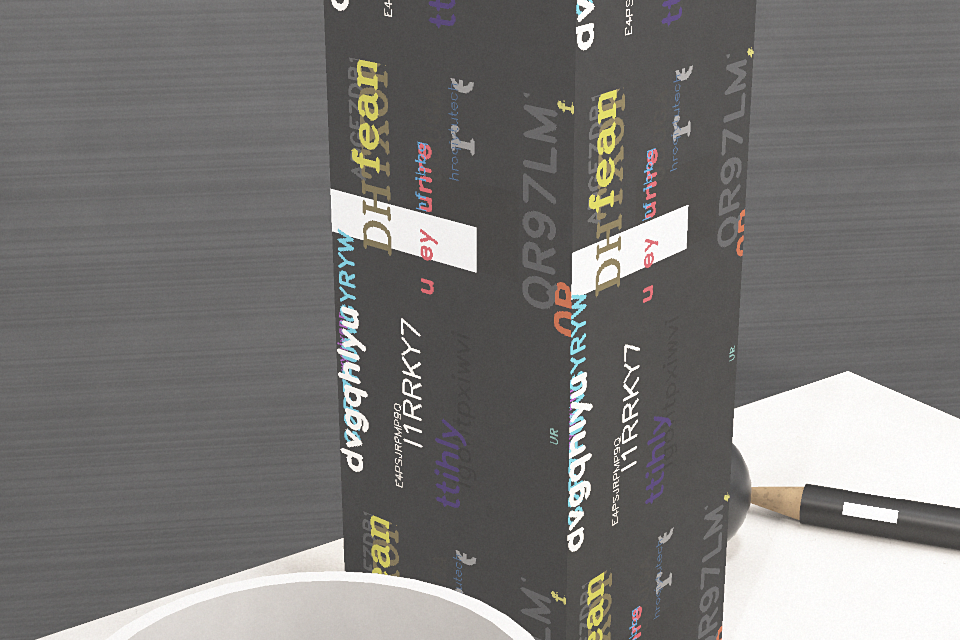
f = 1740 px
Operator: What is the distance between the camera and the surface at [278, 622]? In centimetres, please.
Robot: around 28.5 centimeters
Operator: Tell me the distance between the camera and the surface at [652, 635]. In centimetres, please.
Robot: around 42.4 centimeters
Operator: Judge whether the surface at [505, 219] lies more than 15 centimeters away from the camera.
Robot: yes
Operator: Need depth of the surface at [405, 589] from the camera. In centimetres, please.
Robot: around 28.2 centimeters
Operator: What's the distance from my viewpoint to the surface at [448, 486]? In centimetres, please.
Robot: around 40.5 centimeters
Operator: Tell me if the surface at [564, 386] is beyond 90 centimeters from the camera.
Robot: no
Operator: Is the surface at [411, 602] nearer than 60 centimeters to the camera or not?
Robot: yes
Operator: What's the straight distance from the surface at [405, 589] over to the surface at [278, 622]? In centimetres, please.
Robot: around 2.2 centimeters
